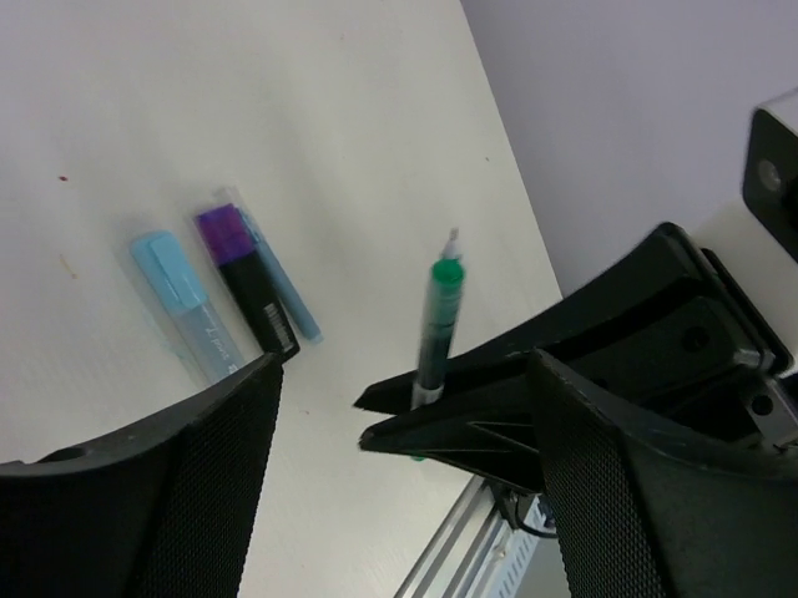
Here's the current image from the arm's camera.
Input: If someone accidentally deleted half the image and the slim bluish cap at <156, 252> survived, which half went, left or right?
Output: Right
Input: If the two vertical halves of the frame changed places, would the slim bluish cap at <156, 252> be found to the right of the centre line?
Output: Yes
